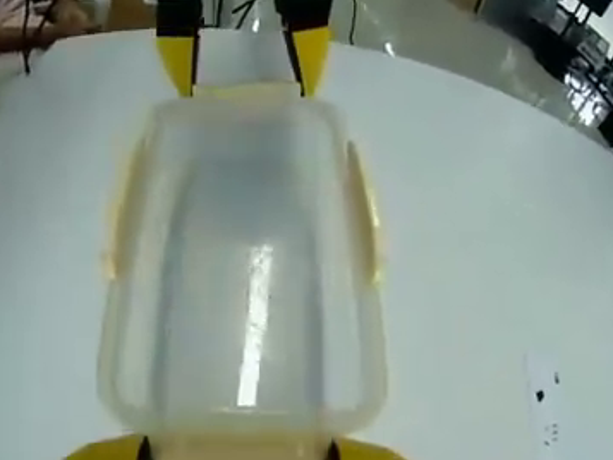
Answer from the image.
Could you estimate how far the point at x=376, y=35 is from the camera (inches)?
91.9 inches

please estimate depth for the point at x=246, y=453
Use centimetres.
10.2 centimetres

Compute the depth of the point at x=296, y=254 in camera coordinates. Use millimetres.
228 millimetres

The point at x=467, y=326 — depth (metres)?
0.282 metres

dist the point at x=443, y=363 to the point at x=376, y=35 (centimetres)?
261.1 centimetres

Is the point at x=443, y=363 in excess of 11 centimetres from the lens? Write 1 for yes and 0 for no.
1

